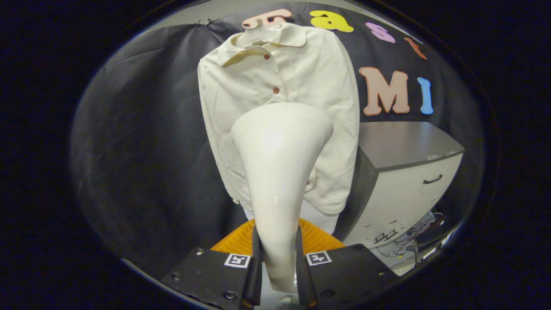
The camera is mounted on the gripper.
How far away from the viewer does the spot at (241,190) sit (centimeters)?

Somewhere near 40.1 centimeters.

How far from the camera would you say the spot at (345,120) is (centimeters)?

The spot at (345,120) sits about 25.9 centimeters away.

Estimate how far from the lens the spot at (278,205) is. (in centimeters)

The camera is 10.0 centimeters from the spot at (278,205).

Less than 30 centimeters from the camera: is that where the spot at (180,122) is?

No.

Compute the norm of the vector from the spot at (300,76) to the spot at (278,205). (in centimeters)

About 26.8 centimeters apart.

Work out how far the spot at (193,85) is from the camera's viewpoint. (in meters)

Roughly 0.391 meters from the viewpoint.

